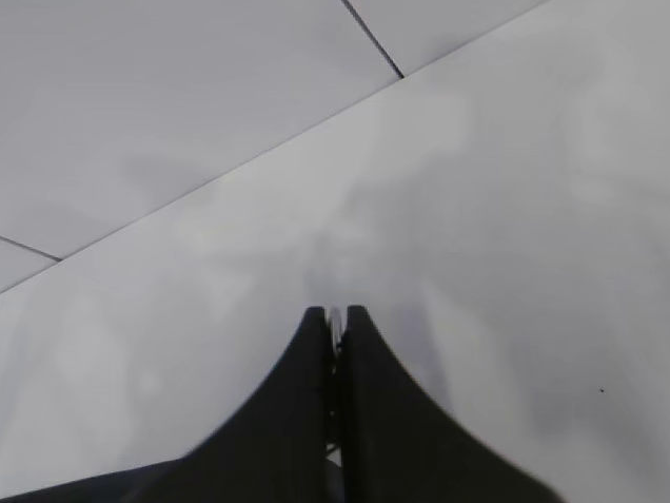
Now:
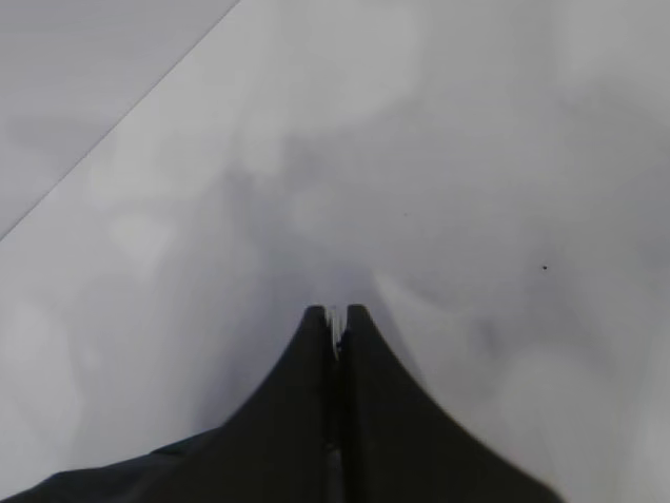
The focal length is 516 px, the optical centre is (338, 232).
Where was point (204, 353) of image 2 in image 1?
hidden
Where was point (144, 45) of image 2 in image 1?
[264, 119]
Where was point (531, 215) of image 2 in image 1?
[595, 336]
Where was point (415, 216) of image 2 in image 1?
[489, 314]
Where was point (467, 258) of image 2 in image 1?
[532, 361]
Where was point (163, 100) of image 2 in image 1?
[265, 165]
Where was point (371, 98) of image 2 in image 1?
[461, 206]
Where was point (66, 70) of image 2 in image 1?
[195, 126]
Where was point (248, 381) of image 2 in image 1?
hidden
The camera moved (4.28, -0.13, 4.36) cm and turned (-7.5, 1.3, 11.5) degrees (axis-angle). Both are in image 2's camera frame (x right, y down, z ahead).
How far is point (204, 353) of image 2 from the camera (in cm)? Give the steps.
Match in image 1: hidden, so can't triangulate
Depth by eye ~ 31.7 cm
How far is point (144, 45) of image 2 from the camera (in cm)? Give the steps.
Match in image 1: (264, 119)
Lens distortion: small
Without the rotation = (264, 119) rotated by (7.5, -1.3, -11.5) degrees = (220, 65)
Disparity in x = 220 - 144 = 76 px
Pixels from centre = 220 - 338 = -118 px
Depth = (focal length * move right - pixels from centre * move ahead) / disparity = (516 * 4.28 - (-118) * 4.36) / 76 = (2208.48 - (-514.48)) / 76 = 2722.96 / 76 = 35.8 cm
